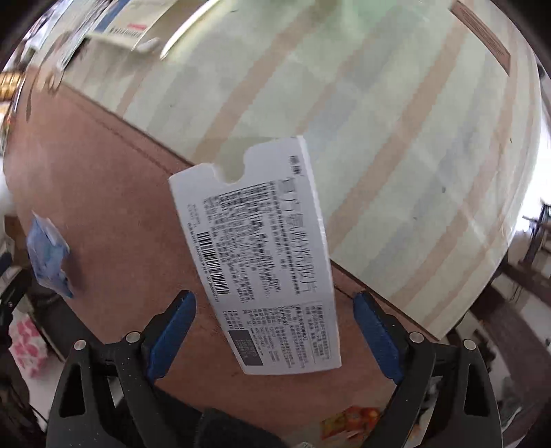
From where the picture was taken, the spot at column 142, row 247 is about 4.6 inches away.
Of the spot at column 297, row 132 and the spot at column 177, row 222, the camera is closer to the spot at column 297, row 132.
Along the camera's viewing axis, the spot at column 347, row 157 is 3.3 inches out.
